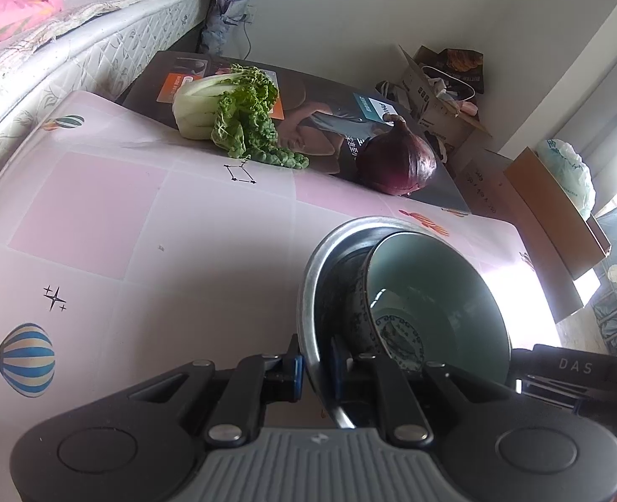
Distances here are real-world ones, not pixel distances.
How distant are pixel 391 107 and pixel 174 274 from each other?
611mm

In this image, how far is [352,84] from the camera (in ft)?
4.845

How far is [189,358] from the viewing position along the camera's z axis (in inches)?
6.17

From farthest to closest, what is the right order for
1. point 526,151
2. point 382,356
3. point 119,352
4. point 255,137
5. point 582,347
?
point 582,347, point 526,151, point 255,137, point 119,352, point 382,356

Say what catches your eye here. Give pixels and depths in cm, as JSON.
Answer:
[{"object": "leafy green cabbage", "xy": [231, 107], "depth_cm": 29.0}, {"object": "steel bowl", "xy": [311, 276], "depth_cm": 14.8}, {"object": "red onion", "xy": [400, 162], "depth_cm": 35.1}, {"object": "flat printed box", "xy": [316, 103], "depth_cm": 50.0}, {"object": "pale-green ceramic bowl", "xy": [438, 292], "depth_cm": 19.8}]

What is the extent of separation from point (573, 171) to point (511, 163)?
0.670 ft

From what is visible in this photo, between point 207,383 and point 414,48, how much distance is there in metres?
1.706

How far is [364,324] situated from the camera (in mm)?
135

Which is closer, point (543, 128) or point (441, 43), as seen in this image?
point (543, 128)

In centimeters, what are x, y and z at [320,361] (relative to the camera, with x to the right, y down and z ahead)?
(0.5, 4.4, 12.1)

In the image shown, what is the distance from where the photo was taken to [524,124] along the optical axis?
1002 mm

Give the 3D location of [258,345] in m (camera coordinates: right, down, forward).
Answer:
(-0.030, 0.055, 0.176)

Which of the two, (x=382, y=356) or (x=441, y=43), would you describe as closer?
(x=382, y=356)

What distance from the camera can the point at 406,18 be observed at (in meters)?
1.162

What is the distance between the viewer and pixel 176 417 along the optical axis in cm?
6.0

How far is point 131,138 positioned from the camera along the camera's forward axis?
0.251 meters

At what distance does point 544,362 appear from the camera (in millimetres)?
141

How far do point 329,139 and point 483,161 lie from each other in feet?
2.163
